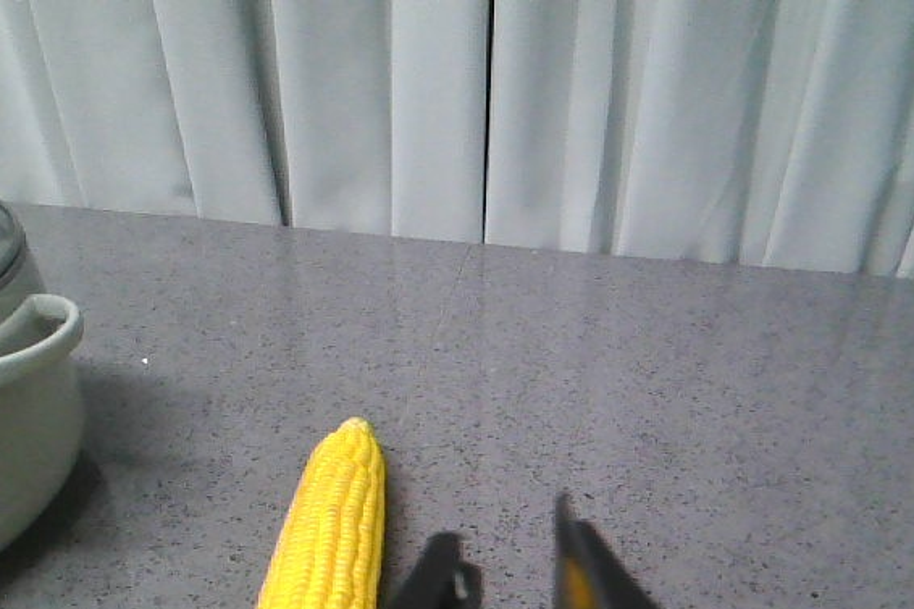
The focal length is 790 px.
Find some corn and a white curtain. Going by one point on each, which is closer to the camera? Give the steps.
Corn: pixel (323, 558), depth: about 34.4 cm
White curtain: pixel (504, 113), depth: about 70.4 cm
Depths: 34.4 < 70.4
Closer to the camera: corn
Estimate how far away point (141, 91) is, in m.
0.741
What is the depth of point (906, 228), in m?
0.734
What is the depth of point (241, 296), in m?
0.655
